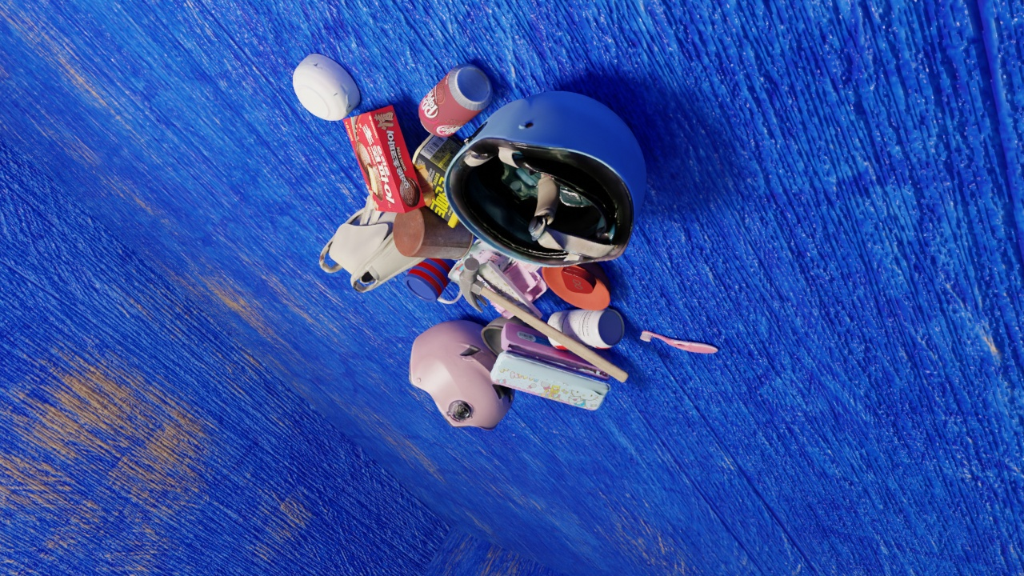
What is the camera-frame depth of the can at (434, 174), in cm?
112.2
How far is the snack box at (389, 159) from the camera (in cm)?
112.6
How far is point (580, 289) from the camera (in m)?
1.163
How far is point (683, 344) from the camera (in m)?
1.190
